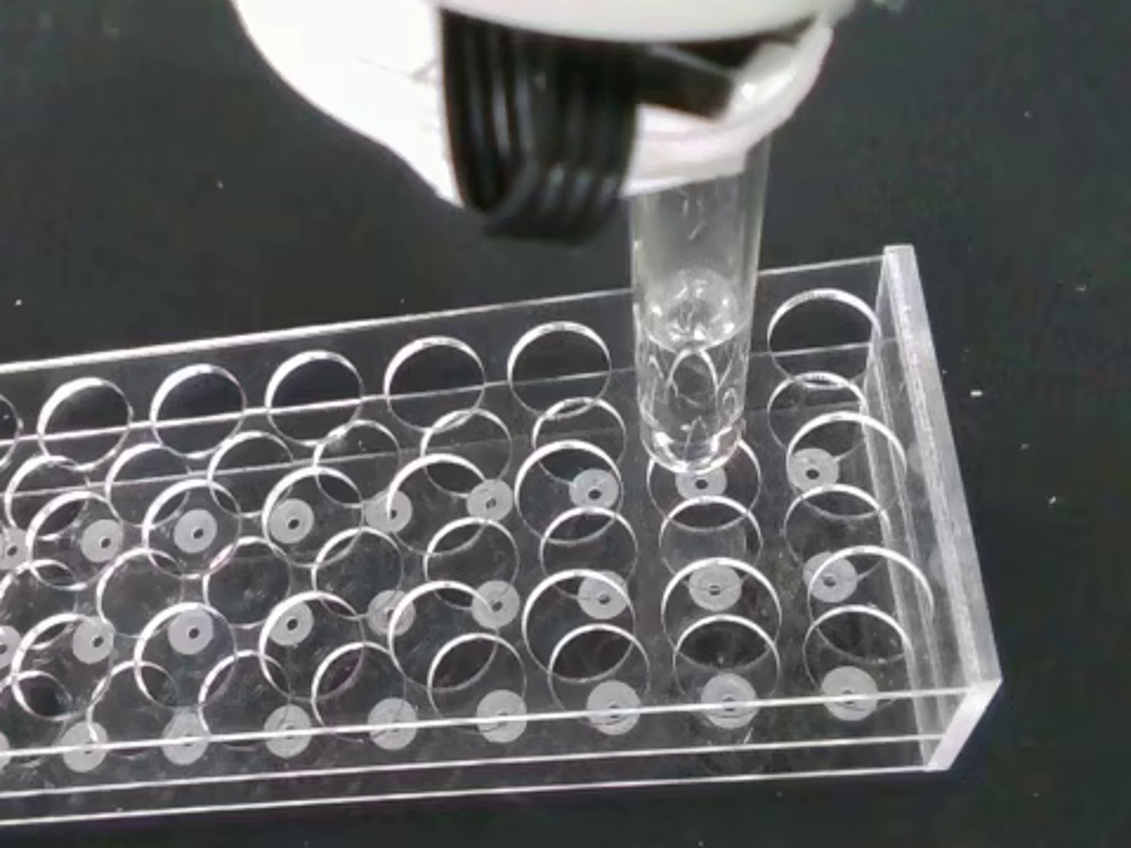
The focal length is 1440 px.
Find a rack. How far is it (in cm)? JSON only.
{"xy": [327, 582], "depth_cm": 33.1}
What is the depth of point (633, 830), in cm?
29.5
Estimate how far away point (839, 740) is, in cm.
29.1
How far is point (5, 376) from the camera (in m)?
0.373
